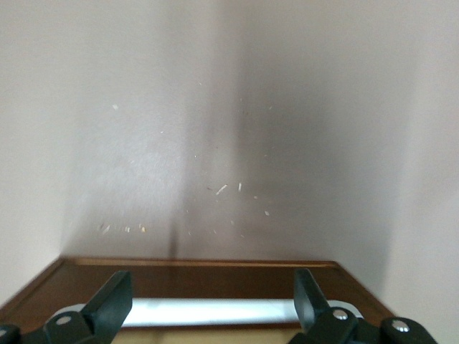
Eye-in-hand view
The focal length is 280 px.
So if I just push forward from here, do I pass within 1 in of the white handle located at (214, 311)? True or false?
False.

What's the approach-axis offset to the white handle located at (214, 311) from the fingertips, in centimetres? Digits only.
2.9

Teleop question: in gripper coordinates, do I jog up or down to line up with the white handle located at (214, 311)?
down

